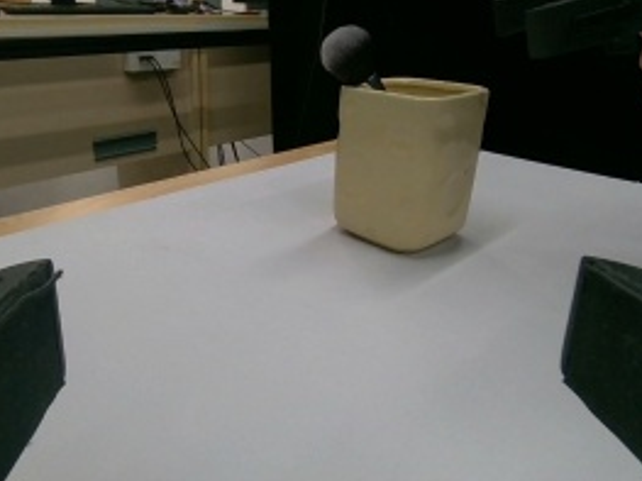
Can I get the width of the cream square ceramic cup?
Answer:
9.3 centimetres
